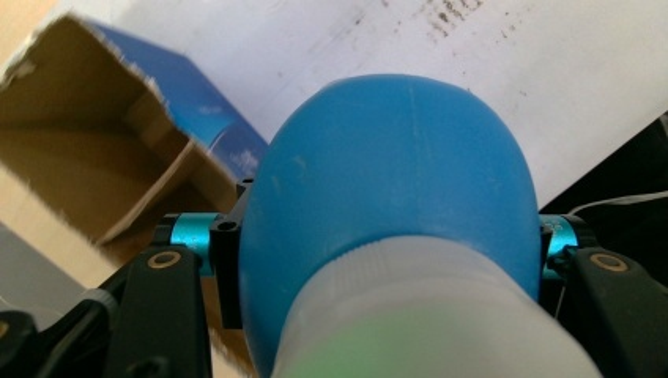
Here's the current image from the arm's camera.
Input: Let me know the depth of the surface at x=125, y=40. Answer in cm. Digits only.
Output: 23.4
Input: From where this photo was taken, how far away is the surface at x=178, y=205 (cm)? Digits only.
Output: 32.8
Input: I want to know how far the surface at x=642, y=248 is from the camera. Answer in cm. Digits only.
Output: 48.3
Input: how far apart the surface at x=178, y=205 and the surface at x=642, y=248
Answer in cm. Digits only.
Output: 61.1
